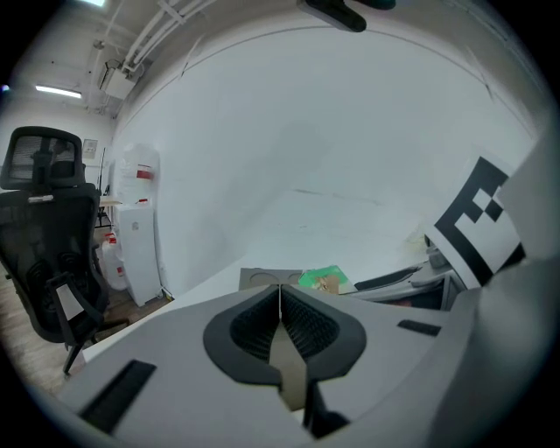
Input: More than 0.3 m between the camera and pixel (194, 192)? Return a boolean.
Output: True
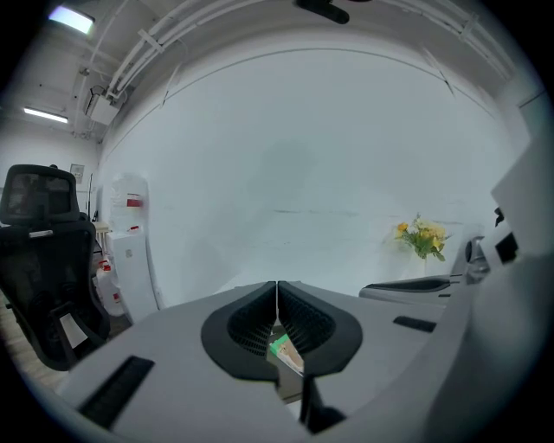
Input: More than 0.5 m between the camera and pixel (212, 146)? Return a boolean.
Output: True
